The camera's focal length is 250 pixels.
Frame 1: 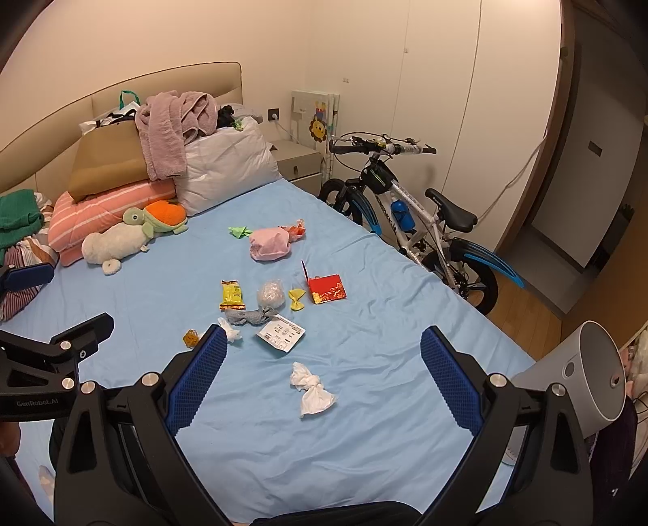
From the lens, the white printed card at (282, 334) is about 55.7 centimeters away.
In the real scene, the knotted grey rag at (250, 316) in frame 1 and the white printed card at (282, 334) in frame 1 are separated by 8.6 centimeters, point to point.
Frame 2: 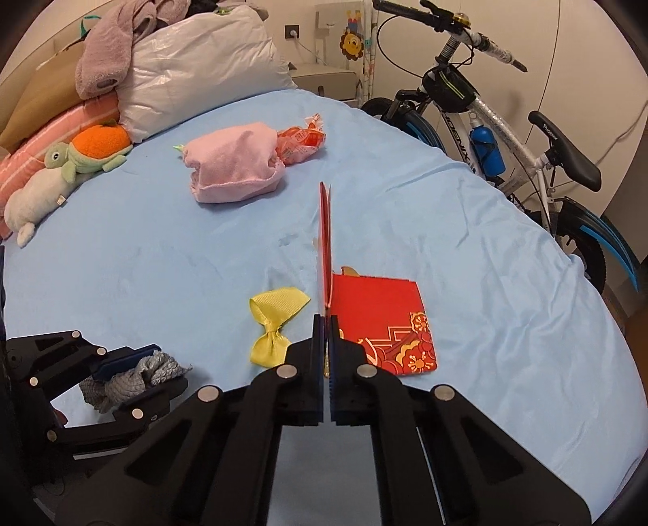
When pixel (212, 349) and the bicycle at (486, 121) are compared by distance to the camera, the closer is pixel (212, 349).
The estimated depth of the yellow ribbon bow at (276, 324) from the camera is 18.8 centimeters.
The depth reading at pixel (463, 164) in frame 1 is 102.8 centimeters.
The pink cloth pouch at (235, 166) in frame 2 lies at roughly 24.7 centimeters from the camera.
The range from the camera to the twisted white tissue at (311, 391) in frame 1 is 43.9 centimeters.
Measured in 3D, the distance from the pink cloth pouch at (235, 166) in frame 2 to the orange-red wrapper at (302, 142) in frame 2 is 11.3 centimeters.
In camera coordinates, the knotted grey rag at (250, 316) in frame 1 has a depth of 56.5 centimeters.
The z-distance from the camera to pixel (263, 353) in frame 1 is 52.1 centimeters.
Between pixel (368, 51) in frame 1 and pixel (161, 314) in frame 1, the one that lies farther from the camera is pixel (368, 51) in frame 1.
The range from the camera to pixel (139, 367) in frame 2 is 12.0 centimeters.
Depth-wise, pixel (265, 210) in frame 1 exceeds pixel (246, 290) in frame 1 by 30.0 centimeters.
